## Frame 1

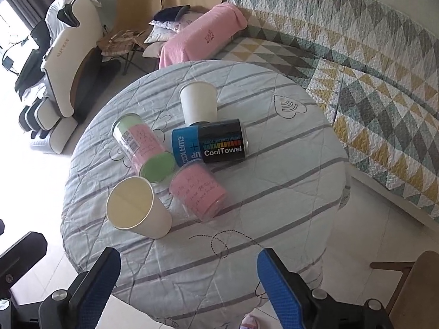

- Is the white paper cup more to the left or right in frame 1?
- left
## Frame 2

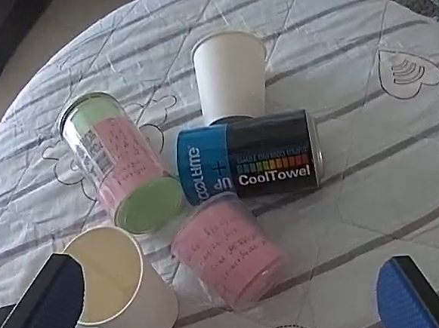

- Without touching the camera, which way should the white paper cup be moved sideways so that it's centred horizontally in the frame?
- right
